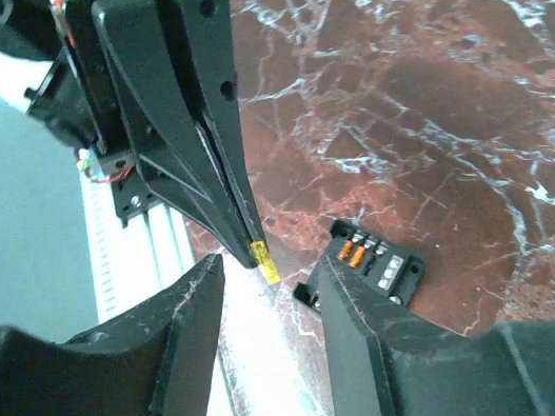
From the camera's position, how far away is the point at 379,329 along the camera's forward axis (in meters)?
0.08

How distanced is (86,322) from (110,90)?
36.8 centimetres

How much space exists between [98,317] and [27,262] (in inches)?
6.01

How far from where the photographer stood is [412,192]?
394 millimetres

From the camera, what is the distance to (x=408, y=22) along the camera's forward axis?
1.528 feet

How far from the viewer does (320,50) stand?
495 mm

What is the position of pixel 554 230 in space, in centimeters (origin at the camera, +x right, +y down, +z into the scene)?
(22.9, 1.8, 34.1)

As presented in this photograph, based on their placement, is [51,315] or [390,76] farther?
[51,315]

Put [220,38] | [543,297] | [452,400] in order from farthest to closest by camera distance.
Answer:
[543,297], [220,38], [452,400]

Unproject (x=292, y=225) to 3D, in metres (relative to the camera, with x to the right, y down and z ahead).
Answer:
(0.015, 0.018, 0.424)

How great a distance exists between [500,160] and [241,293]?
0.28 meters

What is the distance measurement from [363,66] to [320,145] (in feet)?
0.35

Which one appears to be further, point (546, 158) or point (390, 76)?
point (390, 76)

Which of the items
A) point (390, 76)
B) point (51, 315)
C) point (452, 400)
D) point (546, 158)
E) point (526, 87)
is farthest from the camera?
point (51, 315)

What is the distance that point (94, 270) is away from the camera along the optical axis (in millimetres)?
492

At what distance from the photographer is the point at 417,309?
35.5 cm

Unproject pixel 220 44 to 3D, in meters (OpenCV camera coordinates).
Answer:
(-0.023, -0.067, 0.168)

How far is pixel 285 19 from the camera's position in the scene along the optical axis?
53.3 centimetres

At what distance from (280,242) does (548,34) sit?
0.33 m

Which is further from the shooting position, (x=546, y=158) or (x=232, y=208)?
(x=546, y=158)

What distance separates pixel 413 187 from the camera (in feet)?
1.29

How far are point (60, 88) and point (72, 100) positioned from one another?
15mm

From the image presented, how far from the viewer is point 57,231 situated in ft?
1.76
